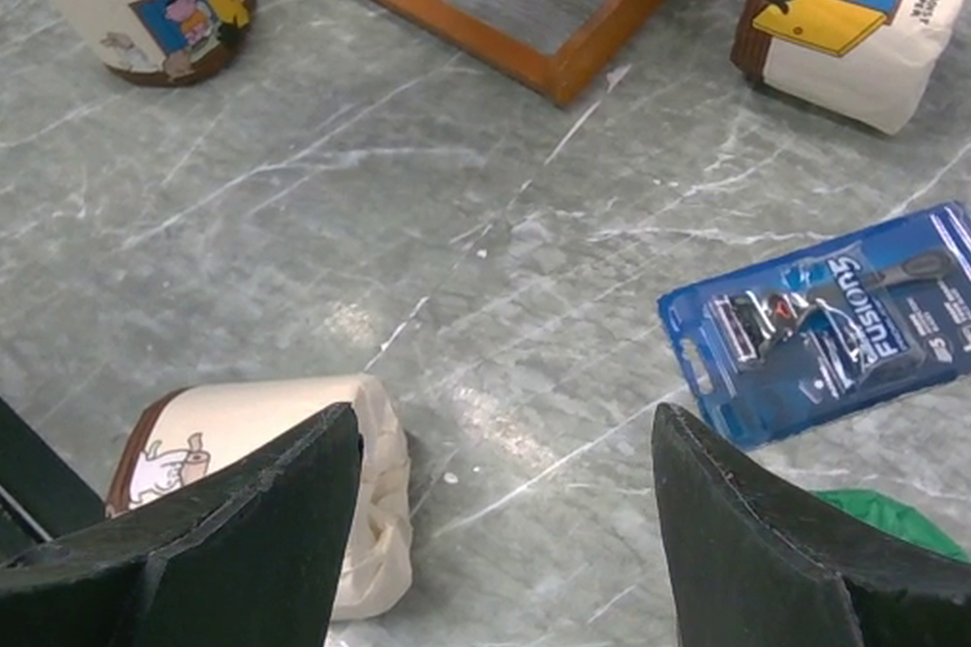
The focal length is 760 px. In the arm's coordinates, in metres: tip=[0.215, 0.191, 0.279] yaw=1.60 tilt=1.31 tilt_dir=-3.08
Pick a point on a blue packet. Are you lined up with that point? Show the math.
Blue packet: at (790, 343)
Where the gripper would land if it went straight down: (579, 580)
Error right in the picture ≈ 0.123 m
Error up in the picture ≈ 0.125 m
Picture right, in the arm's axes = (cos(yaw), sin(yaw)) = (cos(1.60), sin(1.60)) = (-0.029, 1.000)
Picture up, in the arm's axes = (-sin(yaw), cos(yaw)) = (-1.000, -0.029)
Move = error right · picture right + error up · picture up = 0.123 · (-0.029, 1.000) + 0.125 · (-1.000, -0.029) = (-0.129, 0.119) m
Goal = tip + move = (0.215, 0.191) + (-0.129, 0.119) = (0.086, 0.310) m
Distance to move = √((-0.129)² + 0.119²) = 0.176 m
Lined up (within 0.02 m)? 0.176 ≥ 0.02, so no
